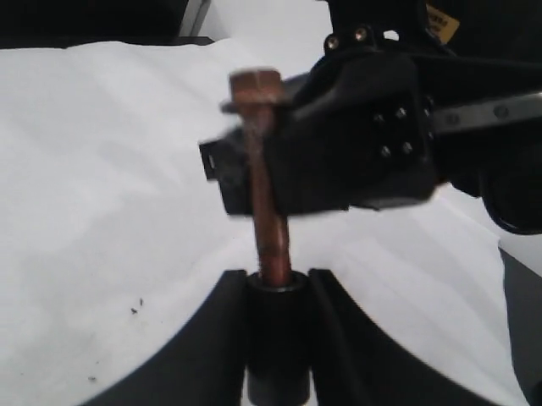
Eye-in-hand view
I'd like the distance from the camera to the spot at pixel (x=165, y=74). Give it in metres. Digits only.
0.557
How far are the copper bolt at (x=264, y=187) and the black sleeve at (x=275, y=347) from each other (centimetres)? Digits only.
4.0
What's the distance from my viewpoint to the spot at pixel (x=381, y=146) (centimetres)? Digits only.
12.8
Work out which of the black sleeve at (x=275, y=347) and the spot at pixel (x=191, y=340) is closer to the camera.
spot at pixel (x=191, y=340)
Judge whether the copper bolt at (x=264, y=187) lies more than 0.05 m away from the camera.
Yes.
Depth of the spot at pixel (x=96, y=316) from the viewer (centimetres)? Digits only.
25.5
